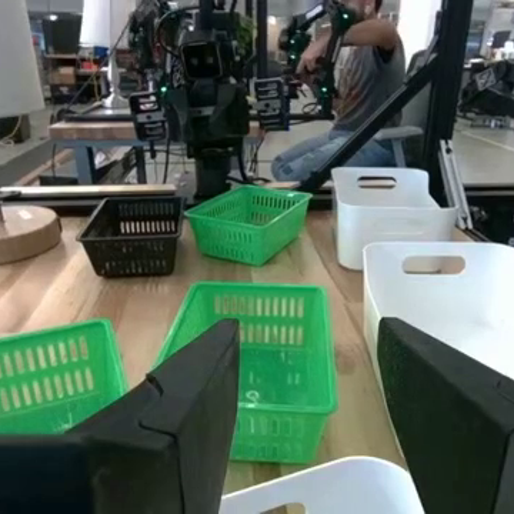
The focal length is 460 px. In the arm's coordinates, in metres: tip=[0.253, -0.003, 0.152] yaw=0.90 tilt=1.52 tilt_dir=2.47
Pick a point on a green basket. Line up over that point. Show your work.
Green basket: pixel (287, 383)
Where the gripper would land: below the picture
Offset right in the picture ≈ 0.001 m
Offset up in the picture ≈ 0.205 m
Picture right, in the arm's axes = (cos(yaw), sin(yaw)) = (cos(0.90), sin(0.90)) = (0.622, 0.783)
Picture up, in the arm's axes = (-sin(yaw), cos(yaw)) = (-0.783, 0.622)
Move = offset right × picture right + offset up × picture up = 0.001 × (0.622, 0.783) + 0.205 × (-0.783, 0.622) = (-0.160, 0.128) m
Target = tip + move = (0.253, -0.003) + (-0.160, 0.128) = (0.093, 0.125) m
Distance to move = √((-0.160)² + 0.128²) = 0.205 m
Lined up already (within 0.02 m)? 0.205 ≥ 0.02, so no
